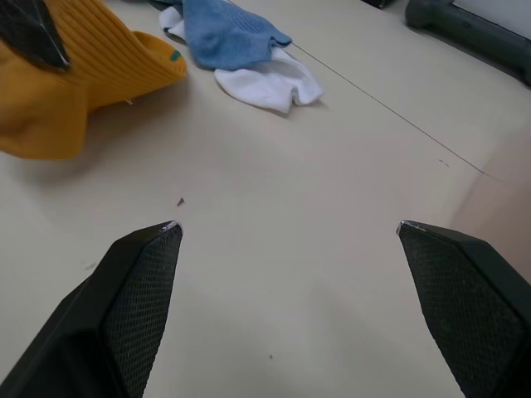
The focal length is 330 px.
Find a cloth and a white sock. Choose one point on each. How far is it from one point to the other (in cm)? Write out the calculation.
Cloth: pixel (227, 37), depth ~ 30.1 cm
White sock: pixel (280, 82), depth ~ 29.0 cm
Offset across the image ~ 6.7 cm
Depth offset = 30.1 - 29.0 = 1.1 cm
Distance = sqrt(offset across the image**2 + depth offset**2) = sqrt(6.7**2 + 1.1**2) = 6.8 cm
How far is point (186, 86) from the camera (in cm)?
27.4
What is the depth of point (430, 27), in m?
0.450
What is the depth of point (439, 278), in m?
0.080
